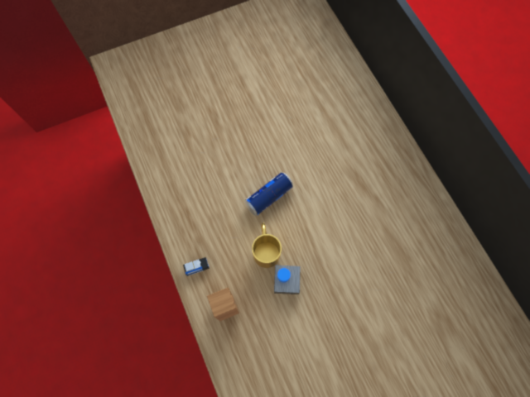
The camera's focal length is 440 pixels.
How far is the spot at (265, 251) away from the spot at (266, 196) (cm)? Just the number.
14.6
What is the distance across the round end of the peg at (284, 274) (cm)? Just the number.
3.2
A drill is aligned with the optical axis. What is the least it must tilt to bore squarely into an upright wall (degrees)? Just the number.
70
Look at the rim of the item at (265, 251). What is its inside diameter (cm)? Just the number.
6.8
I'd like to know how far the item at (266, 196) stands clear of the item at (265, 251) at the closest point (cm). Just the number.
3.1
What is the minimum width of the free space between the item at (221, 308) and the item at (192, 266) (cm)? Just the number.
8.5
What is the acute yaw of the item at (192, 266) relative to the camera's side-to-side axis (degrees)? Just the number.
19
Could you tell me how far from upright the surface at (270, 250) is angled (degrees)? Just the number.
90
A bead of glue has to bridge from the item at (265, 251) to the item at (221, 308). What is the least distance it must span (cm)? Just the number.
10.0
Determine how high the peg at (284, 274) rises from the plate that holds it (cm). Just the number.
2.7
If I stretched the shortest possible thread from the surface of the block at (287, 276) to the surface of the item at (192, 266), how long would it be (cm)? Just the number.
17.0
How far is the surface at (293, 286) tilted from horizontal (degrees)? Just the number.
0
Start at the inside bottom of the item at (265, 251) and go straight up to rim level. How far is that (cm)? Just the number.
7.0
